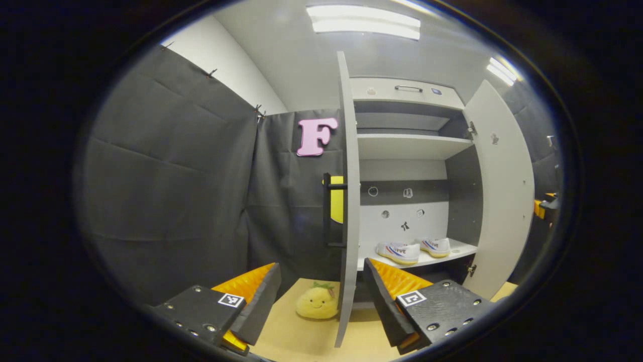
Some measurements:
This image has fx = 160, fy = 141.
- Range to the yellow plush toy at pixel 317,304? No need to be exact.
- about 487mm
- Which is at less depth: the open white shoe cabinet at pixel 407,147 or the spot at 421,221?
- the open white shoe cabinet at pixel 407,147
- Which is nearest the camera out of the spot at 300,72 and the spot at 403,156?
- the spot at 403,156
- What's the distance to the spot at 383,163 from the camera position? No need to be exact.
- about 755mm
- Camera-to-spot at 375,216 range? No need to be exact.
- about 739mm
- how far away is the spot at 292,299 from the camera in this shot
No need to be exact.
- about 640mm
